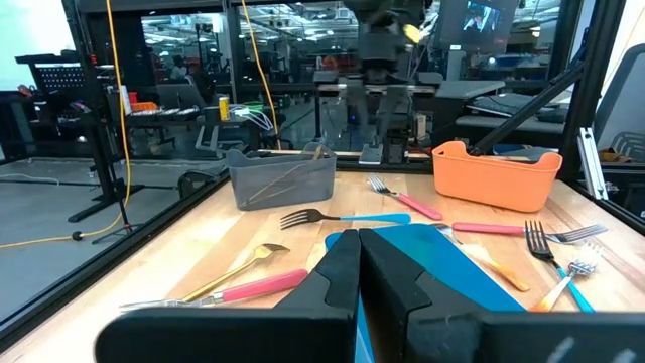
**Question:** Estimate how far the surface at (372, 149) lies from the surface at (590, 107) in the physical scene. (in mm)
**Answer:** 456 millimetres

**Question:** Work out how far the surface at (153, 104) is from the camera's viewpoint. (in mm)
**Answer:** 2329 millimetres

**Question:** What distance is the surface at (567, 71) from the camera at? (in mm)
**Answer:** 624 millimetres

